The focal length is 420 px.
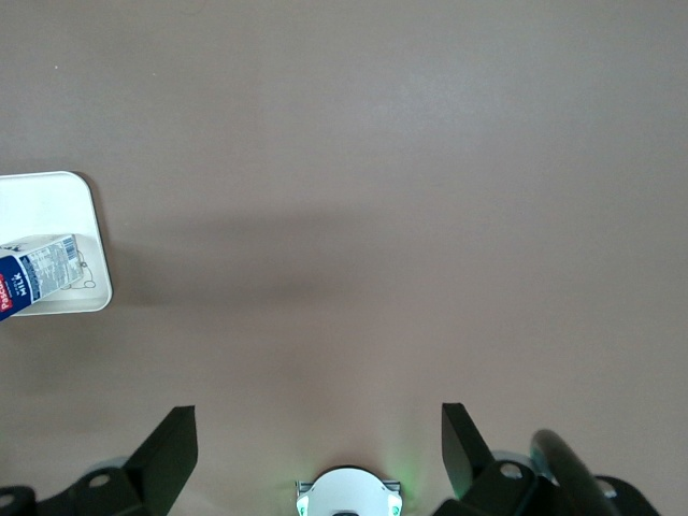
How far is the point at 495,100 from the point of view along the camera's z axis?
568 mm

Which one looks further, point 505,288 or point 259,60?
point 505,288

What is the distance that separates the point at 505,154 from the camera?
0.59 metres

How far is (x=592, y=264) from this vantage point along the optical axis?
623 millimetres

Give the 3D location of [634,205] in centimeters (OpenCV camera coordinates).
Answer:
(41.8, -7.8, 59.8)

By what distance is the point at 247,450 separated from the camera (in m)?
0.73

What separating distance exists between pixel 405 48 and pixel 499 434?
2.052 feet

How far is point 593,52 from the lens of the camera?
549mm

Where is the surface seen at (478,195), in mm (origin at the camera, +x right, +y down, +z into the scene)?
(192, -94, 602)

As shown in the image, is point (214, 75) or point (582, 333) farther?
point (582, 333)

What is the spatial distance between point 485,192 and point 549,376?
32.3 centimetres

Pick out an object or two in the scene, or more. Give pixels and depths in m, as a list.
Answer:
- milk (38, 275): 0.555 m

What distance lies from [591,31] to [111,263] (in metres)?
0.76

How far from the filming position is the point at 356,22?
1.803 feet

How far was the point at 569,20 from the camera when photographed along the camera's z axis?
541 mm

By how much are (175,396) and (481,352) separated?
20.21 inches

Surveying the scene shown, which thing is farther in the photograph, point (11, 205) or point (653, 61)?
point (11, 205)

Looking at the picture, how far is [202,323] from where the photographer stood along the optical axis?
0.67m
